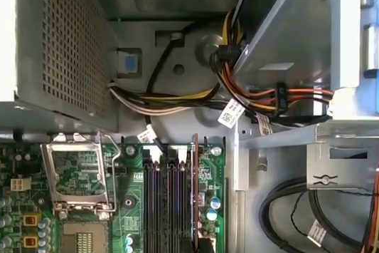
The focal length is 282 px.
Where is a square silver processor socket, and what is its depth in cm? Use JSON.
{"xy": [84, 245], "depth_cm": 23.8}
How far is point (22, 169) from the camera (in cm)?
23.8
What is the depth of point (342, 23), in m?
0.085
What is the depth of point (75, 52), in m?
0.148
